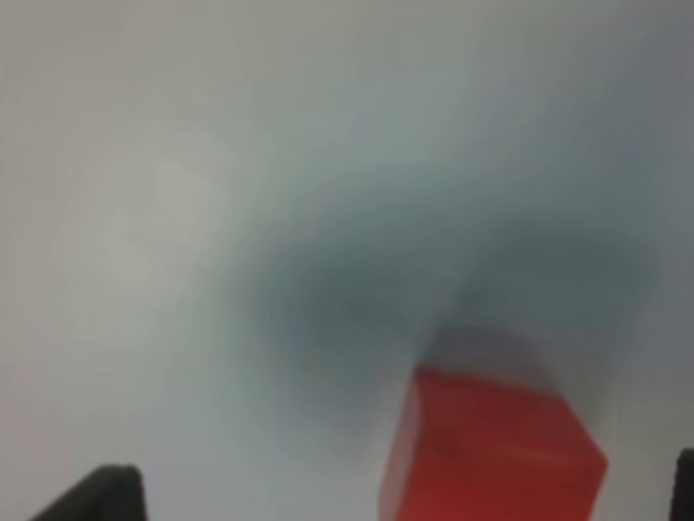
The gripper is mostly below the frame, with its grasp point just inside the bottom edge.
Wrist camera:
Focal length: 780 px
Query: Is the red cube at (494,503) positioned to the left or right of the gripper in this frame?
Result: Right
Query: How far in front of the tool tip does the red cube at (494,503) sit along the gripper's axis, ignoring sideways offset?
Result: 3.1 cm
